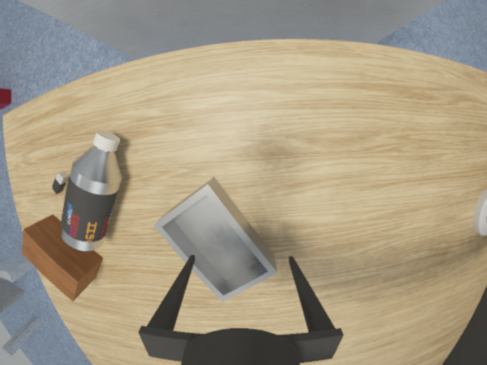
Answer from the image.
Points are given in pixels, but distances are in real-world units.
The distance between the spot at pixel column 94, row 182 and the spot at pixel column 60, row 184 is 4.7 inches.
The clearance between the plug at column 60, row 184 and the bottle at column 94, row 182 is 1.5 inches.
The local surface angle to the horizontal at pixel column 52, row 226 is 90°.
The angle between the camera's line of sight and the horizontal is 78°.
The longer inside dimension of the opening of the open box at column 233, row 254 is 4.4 inches.
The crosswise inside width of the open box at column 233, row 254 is 2.6 inches.
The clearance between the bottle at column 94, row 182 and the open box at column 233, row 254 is 2.4 inches.
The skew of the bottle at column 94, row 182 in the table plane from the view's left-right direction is 62°.
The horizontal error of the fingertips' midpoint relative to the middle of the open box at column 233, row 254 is 1.6 inches.
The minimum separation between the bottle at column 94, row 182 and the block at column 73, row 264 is 1.6 inches.
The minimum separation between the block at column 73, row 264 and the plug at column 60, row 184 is 2.0 inches.
